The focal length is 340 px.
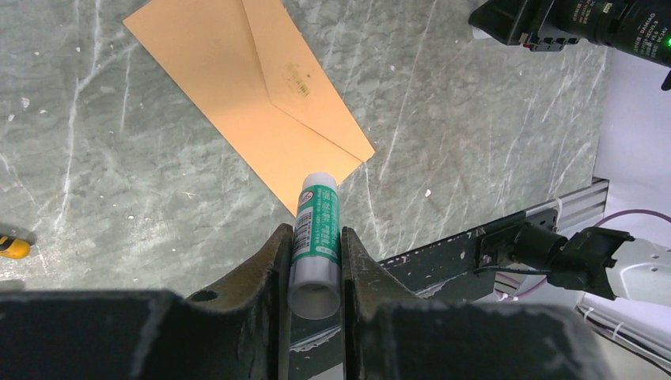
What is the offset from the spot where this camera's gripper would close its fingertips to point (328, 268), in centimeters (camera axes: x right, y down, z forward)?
(0.4, 0.9, -3.1)

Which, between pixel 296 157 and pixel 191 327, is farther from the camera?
pixel 296 157

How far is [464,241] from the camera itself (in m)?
0.492

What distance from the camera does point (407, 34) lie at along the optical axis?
1.187 ft

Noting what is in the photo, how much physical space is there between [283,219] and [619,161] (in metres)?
0.684

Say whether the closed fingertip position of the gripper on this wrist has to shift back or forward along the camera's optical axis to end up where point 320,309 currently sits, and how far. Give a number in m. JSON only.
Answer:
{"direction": "back", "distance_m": 0.030}

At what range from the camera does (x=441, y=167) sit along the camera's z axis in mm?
434

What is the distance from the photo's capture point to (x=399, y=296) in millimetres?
77

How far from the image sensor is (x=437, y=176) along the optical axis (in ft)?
1.429

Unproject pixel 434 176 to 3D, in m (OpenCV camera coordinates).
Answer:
(0.127, -0.019, 0.433)

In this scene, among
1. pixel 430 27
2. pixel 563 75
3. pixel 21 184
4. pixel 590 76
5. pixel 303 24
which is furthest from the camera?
pixel 590 76

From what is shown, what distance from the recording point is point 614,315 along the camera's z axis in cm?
71.2

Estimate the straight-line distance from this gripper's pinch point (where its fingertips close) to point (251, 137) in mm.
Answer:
181

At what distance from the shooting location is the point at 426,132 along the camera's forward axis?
0.408 meters

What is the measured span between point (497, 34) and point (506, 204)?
10.36 inches

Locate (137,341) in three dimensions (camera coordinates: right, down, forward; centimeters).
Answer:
(-2.1, 1.6, 3.5)

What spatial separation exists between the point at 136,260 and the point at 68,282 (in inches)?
1.90

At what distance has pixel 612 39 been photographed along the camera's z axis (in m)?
0.280

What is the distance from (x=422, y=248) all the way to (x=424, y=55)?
24.0 centimetres

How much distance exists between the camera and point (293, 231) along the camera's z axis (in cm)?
14.3

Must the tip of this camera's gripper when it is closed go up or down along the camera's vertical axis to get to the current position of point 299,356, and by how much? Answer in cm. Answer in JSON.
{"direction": "down", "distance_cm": 16.9}

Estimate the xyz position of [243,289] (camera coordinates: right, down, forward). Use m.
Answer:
(-0.021, 0.023, 0.080)

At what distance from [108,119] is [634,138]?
0.816 metres

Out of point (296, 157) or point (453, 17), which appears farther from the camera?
point (453, 17)

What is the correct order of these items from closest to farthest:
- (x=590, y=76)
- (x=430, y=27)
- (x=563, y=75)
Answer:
(x=430, y=27)
(x=563, y=75)
(x=590, y=76)

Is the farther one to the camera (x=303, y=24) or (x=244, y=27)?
(x=303, y=24)

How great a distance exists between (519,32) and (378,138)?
0.171m
